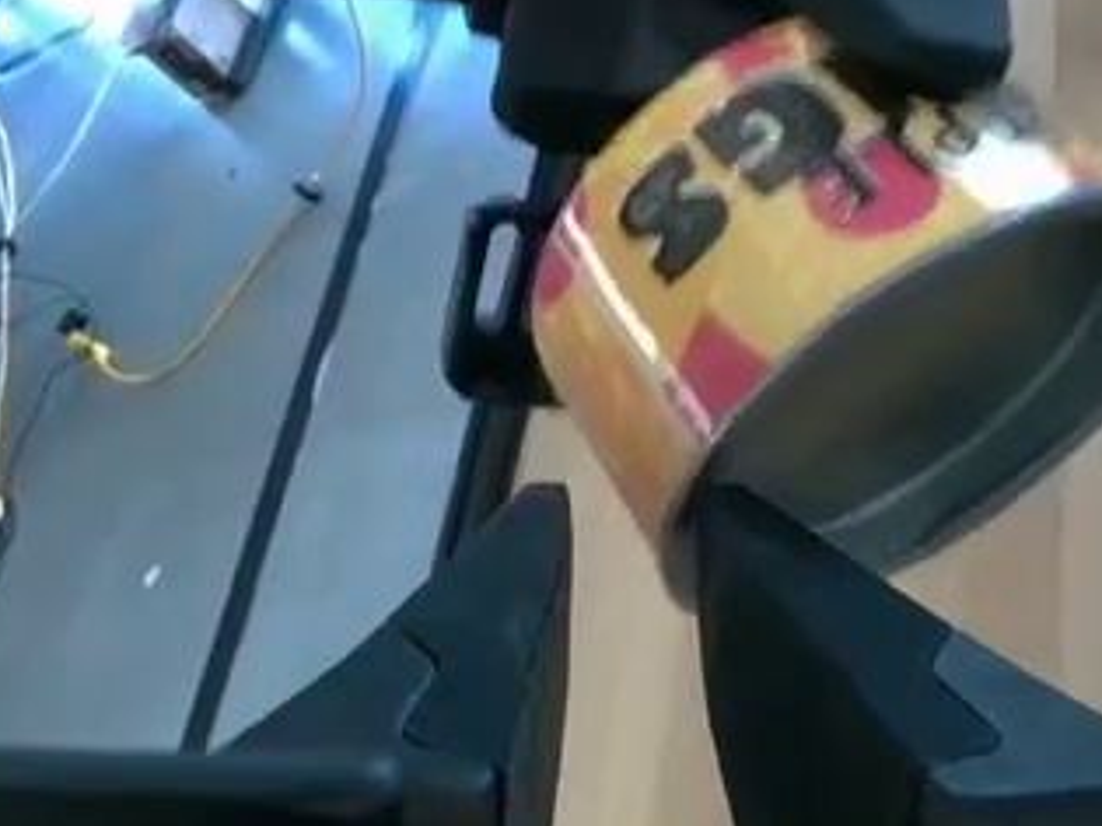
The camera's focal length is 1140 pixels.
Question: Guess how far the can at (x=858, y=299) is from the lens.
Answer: 10.4 cm.

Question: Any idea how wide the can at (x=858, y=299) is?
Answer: 5.8 cm.

